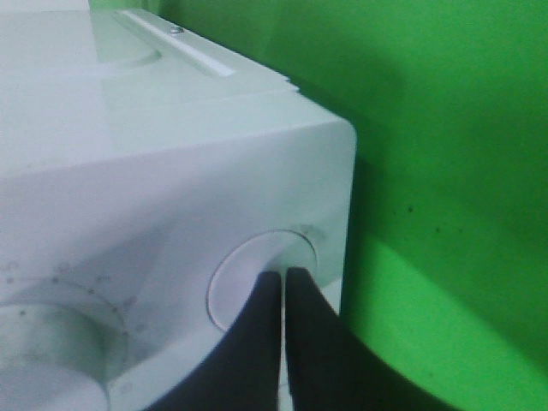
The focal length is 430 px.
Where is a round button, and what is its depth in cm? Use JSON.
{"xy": [276, 250], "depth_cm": 11.8}
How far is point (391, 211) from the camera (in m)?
0.130
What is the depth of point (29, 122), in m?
0.100
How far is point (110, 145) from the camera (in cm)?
9.2
